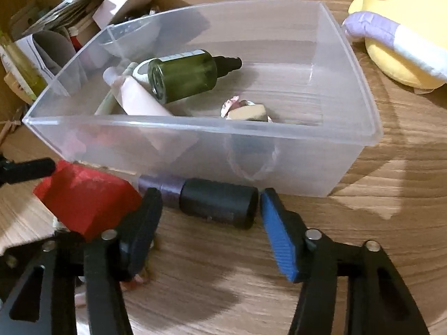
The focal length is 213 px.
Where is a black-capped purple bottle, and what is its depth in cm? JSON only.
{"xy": [213, 203], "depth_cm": 11.9}
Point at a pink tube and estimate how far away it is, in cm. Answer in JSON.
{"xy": [141, 99], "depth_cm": 19.5}
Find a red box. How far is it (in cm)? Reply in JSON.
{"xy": [86, 197], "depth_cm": 13.5}
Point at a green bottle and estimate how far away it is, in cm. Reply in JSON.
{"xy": [185, 77], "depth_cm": 17.4}
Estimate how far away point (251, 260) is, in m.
0.115
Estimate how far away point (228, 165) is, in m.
0.117
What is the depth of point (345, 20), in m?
0.165
